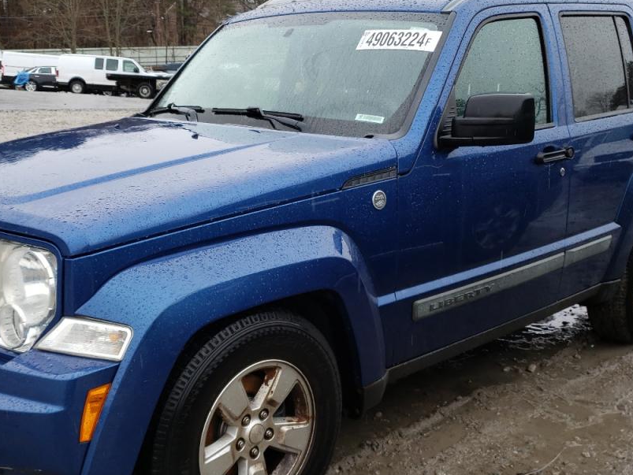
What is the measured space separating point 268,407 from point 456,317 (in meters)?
1.14

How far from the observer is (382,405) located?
4154mm

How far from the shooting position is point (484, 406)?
417 cm

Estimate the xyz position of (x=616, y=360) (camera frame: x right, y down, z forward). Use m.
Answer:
(1.81, 0.74, 4.88)

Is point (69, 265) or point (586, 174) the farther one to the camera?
point (586, 174)

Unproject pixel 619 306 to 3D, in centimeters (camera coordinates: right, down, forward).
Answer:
(182, 42, 488)

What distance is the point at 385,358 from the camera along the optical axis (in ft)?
10.8

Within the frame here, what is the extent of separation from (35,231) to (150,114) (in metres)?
1.90

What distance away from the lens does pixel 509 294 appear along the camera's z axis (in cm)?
385

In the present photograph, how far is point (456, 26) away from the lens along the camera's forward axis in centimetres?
349

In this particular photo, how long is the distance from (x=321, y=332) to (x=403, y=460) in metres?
0.92

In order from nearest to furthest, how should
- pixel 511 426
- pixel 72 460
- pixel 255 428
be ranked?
pixel 72 460 < pixel 255 428 < pixel 511 426

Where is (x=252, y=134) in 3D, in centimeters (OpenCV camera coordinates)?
(-27, -44, 340)

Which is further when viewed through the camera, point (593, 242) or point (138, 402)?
point (593, 242)

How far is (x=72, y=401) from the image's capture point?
2279 mm

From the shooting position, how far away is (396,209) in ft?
10.4

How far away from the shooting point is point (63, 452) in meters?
2.31

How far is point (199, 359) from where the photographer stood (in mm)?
2538

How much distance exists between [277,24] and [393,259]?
1532 millimetres

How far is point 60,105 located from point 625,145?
958 inches

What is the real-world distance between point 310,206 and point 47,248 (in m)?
0.94

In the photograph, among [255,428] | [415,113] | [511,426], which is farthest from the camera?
[511,426]

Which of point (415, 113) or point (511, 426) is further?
point (511, 426)
